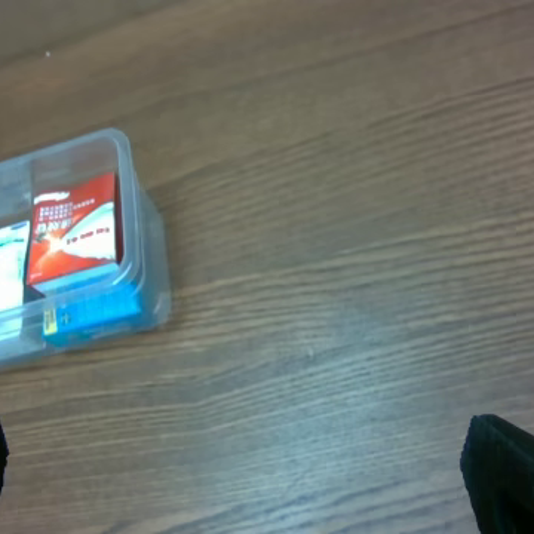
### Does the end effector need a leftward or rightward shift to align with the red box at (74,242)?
Left.

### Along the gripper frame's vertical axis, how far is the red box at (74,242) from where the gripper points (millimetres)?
61 millimetres down.

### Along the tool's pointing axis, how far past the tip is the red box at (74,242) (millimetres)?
258 millimetres.

